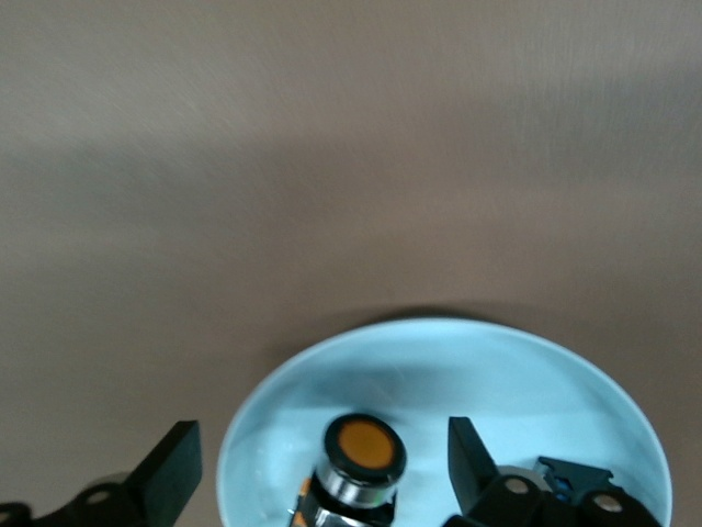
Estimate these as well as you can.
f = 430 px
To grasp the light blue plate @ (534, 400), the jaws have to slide right.
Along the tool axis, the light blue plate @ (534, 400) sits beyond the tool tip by 1 cm.
